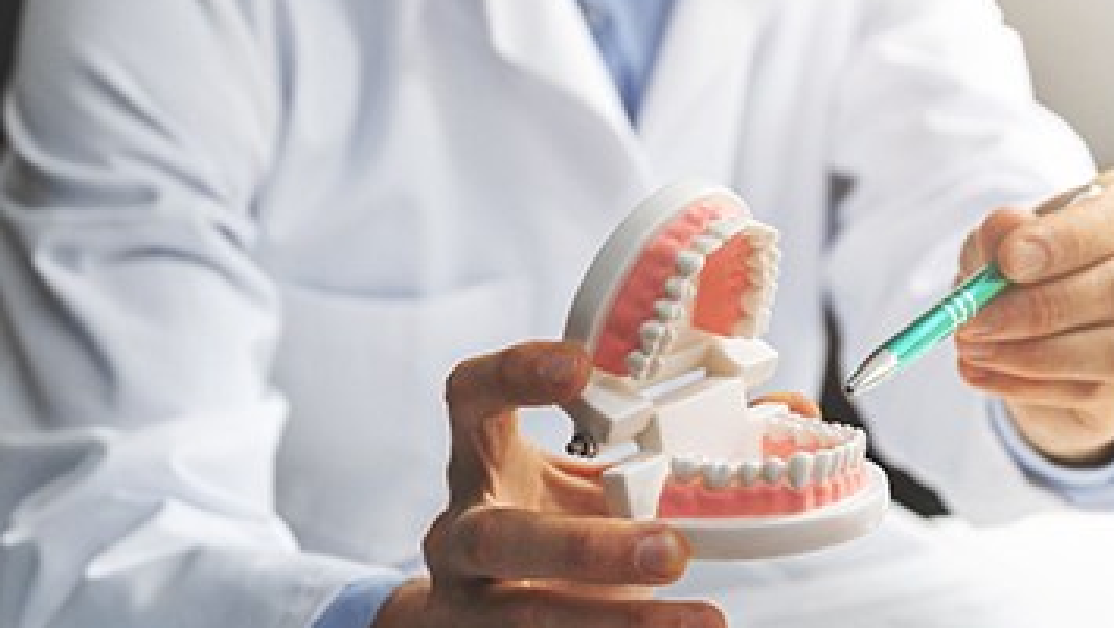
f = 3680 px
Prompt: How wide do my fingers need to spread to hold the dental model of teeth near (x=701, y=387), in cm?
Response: It measures about 7.3 cm.

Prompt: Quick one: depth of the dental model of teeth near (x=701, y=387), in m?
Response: It's about 1.211 m away.

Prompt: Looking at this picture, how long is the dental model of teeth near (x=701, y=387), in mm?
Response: I'd put the dental model of teeth near (x=701, y=387) at 120 mm.

